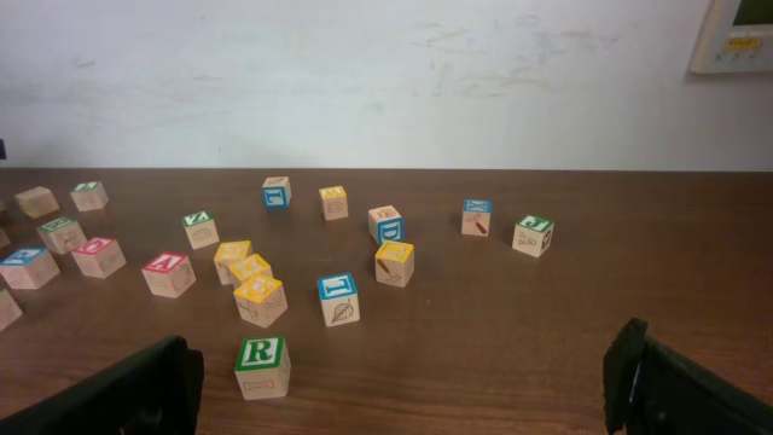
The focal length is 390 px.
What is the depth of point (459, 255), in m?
0.422
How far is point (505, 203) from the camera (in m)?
0.522
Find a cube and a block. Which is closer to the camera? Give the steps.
Cube: at (100, 259), depth ≈ 40.4 cm
Block: at (261, 370), depth ≈ 26.7 cm
Compare the depths: 26.7 < 40.4
Closer: block
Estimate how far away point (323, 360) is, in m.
0.306
